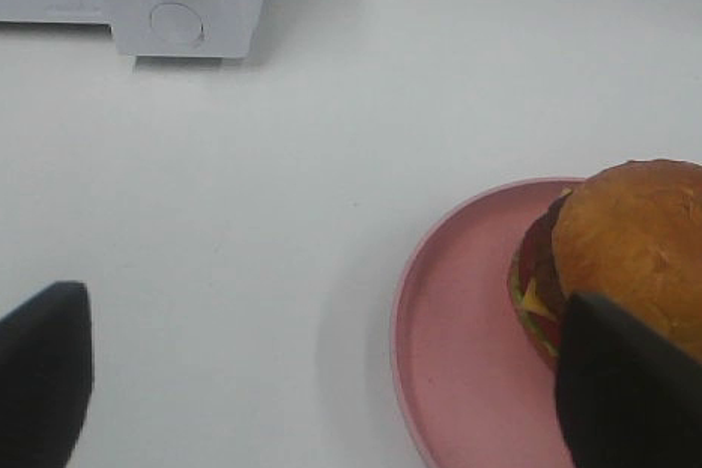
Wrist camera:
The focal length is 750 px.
The approach depth from the fingertips to the pink plate @ (460, 330) is about 21.3 cm.
Measured from the fingertips, the burger @ (671, 259) is 22.0 cm away.
Compared with the jaws, the pink plate @ (460, 330) is off to the right.
